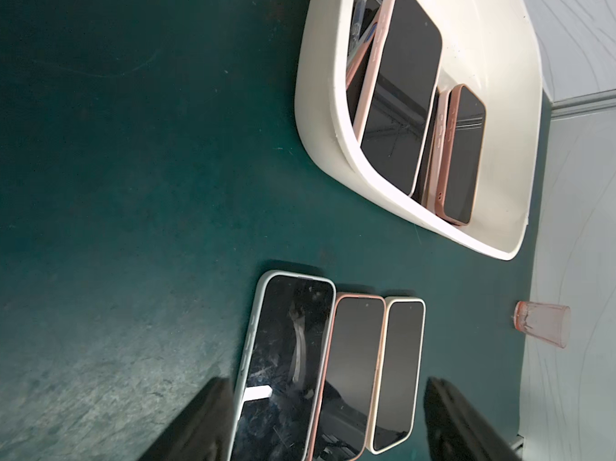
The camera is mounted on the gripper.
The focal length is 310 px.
<question>Is the pink-cased phone @ (342, 295) inside 30 cm of the manipulator's finger tips?</question>
<answer>yes</answer>
